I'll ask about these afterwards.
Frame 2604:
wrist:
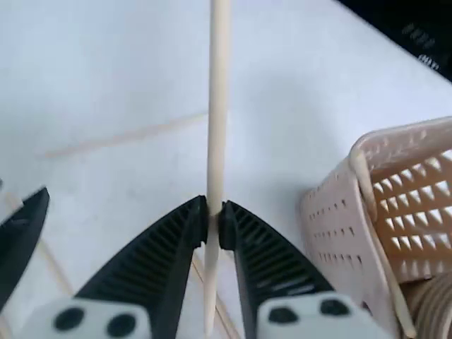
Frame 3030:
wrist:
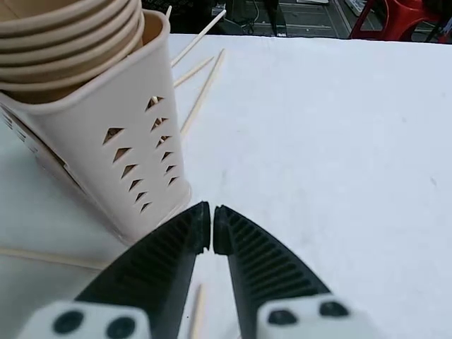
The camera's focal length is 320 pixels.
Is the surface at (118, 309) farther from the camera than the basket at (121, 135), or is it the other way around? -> basket at (121, 135)
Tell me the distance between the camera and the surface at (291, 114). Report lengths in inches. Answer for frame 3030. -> 13.5
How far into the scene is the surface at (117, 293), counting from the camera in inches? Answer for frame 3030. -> 3.3
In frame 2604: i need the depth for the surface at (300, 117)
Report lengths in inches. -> 14.6
